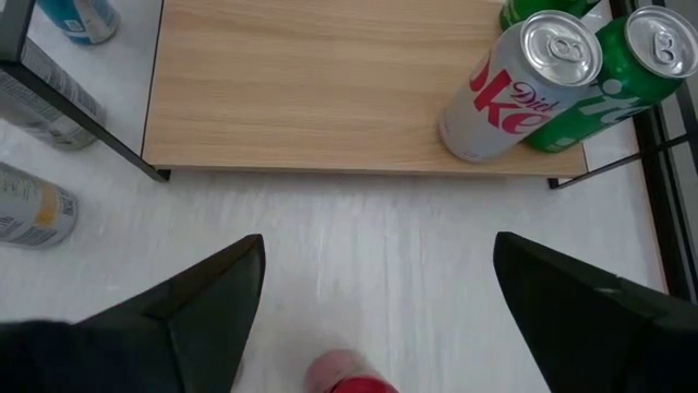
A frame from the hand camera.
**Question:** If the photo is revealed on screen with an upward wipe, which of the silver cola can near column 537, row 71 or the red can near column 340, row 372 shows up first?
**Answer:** the red can

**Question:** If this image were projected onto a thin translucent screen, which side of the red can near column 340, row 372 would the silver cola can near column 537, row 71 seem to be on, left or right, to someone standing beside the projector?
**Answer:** right

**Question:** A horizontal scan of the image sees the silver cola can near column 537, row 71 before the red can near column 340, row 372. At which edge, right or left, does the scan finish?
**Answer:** left

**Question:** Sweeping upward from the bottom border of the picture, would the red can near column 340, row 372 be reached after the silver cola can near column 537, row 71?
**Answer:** no

